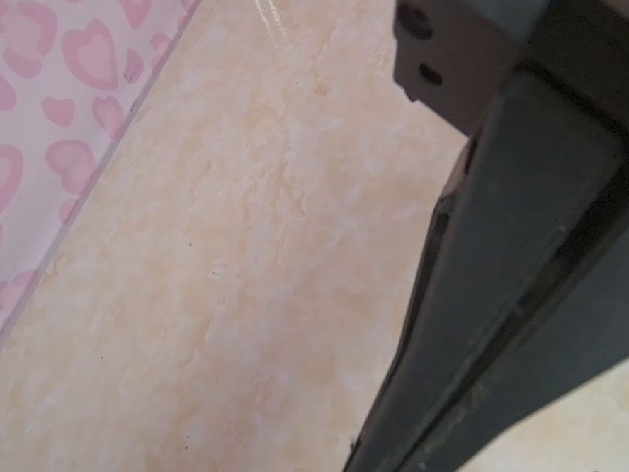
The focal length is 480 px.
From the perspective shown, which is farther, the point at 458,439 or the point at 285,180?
the point at 285,180

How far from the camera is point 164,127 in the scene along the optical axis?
61.1 cm

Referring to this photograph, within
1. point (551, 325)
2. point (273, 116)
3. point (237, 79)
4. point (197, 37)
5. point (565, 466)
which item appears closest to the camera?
point (551, 325)

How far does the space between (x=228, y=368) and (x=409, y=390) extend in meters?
0.36

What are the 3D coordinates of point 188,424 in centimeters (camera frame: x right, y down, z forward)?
(-10.5, 15.1, 40.6)

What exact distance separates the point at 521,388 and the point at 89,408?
0.46m

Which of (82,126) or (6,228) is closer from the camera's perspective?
(6,228)

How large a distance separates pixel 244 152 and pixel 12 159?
24.6 cm

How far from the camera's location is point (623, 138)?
0.238ft

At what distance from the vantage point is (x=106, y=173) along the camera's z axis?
0.61 m

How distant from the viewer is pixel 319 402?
1.219 ft

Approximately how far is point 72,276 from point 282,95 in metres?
0.29

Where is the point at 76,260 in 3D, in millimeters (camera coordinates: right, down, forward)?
(-254, 29, 554)

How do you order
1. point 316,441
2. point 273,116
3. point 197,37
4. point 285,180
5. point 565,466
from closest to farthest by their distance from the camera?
point 565,466, point 316,441, point 285,180, point 273,116, point 197,37

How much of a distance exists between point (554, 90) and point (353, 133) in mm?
431

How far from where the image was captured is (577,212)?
7.3cm

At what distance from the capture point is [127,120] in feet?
2.21

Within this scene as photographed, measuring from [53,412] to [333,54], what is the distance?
1.476 ft

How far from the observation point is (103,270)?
53.3 centimetres

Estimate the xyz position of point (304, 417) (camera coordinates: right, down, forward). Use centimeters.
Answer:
(-0.7, 13.6, 37.1)

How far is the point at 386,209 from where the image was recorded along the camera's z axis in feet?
1.44

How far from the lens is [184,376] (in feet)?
1.42

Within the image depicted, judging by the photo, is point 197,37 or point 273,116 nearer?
point 273,116
